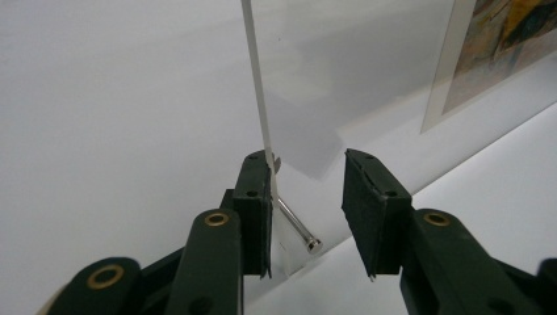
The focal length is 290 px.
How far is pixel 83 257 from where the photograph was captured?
0.460 feet

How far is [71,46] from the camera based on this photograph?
255 mm

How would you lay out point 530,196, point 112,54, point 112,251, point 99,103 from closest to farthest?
point 112,251 < point 530,196 < point 99,103 < point 112,54

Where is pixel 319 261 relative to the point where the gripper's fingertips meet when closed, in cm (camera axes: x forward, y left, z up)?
(2.9, -1.1, -4.5)

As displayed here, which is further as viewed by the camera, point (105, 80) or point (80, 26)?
point (80, 26)

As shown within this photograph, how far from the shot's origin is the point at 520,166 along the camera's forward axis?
0.183 metres

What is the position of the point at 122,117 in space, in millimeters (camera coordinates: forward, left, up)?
(201, 111, 29)

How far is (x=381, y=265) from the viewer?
8.0 cm

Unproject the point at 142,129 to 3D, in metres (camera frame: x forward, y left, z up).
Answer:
(0.195, 0.093, 0.020)

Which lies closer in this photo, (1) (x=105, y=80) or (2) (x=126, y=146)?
(2) (x=126, y=146)

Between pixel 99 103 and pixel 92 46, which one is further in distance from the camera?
pixel 92 46

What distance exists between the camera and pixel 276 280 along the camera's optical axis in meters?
0.136

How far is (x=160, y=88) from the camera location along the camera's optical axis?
8.72 inches

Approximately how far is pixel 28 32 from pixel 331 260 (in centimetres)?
33.6

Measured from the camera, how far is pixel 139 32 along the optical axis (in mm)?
271

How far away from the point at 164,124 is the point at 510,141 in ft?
0.790

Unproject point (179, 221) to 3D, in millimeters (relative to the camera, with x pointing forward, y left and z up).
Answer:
(154, 54, -34)

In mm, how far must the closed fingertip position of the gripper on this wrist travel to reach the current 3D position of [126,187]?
112

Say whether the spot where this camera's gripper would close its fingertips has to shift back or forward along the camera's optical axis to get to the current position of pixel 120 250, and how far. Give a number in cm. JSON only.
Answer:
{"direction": "forward", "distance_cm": 3.0}

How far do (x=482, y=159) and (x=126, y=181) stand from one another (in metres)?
0.225

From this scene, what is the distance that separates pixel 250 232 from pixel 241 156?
10.6cm

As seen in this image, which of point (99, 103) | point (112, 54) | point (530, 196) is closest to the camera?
point (530, 196)

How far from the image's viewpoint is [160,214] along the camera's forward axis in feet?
0.511

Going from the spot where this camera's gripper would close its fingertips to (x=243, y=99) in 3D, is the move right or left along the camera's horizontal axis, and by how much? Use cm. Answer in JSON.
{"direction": "left", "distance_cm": 3.6}

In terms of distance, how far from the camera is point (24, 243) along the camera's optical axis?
144 mm

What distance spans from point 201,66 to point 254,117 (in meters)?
0.077

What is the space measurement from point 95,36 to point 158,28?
0.057 metres
